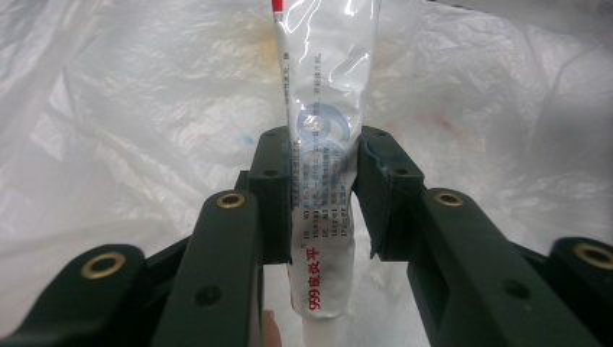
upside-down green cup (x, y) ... Not in the image.
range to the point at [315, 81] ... 8.3 centimetres.
